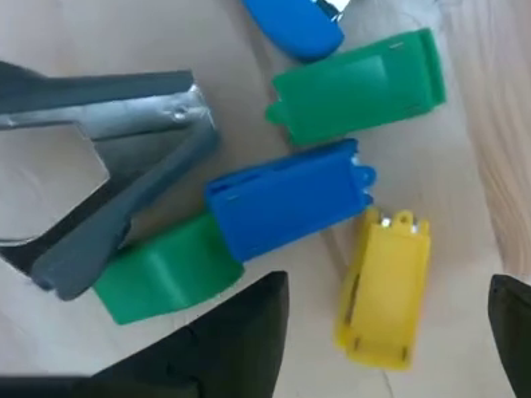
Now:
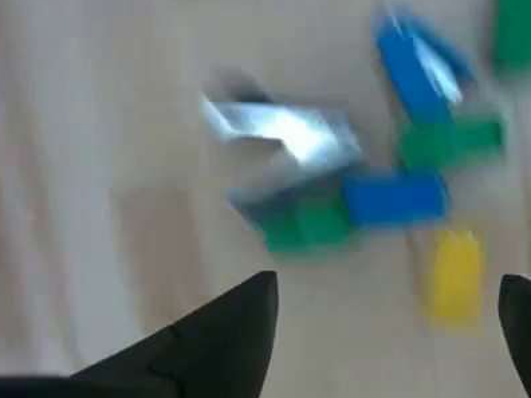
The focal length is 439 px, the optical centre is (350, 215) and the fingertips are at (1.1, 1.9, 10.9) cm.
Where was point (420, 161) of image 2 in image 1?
[314, 126]
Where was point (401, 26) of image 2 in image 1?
out of view
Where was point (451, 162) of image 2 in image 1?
[365, 123]
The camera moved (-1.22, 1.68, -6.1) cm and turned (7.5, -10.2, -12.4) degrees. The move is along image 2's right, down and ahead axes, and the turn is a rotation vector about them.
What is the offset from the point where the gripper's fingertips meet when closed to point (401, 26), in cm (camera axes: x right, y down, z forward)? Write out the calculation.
Same point in image 1: out of view, so can't triangulate
Depth by eye ≈ 15.5 cm
Right of the camera = (x − centre x) × depth / focal length = (401 − 350) × 15.5 / 439 = 1.8 cm
Down from the camera = (y − centre y) × depth / focal length = (26 − 215) × 15.5 / 439 = -6.7 cm
From the fingertips = (right, down, depth) − fingertips = (1.8, -6.7, 15.5) − (1.1, 1.9, 10.9) = (0.7, -8.6, 4.6) cm
Is that point where the fingertips would close? no
